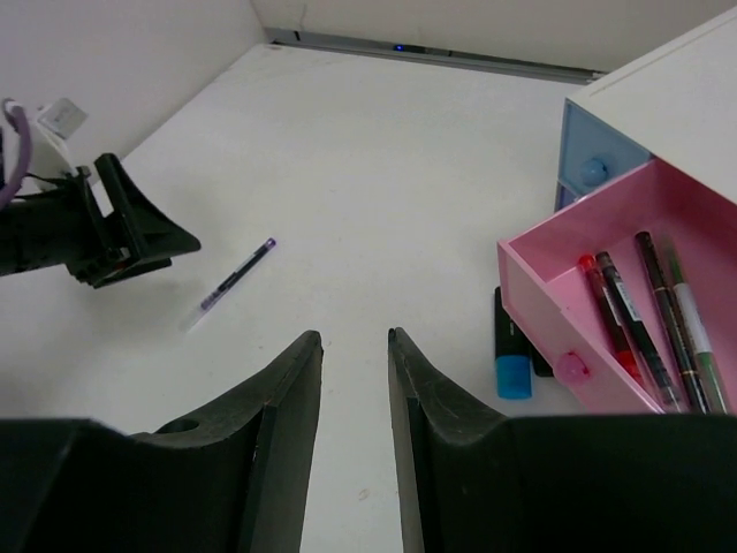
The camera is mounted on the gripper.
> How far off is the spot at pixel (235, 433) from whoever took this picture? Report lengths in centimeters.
Approximately 6.7 centimeters.
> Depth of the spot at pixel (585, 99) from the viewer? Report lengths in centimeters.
Approximately 31.1 centimeters.
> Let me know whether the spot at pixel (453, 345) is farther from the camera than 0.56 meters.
No.
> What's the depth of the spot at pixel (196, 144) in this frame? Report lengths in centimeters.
Approximately 69.7 centimeters.
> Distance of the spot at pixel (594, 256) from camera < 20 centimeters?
No.
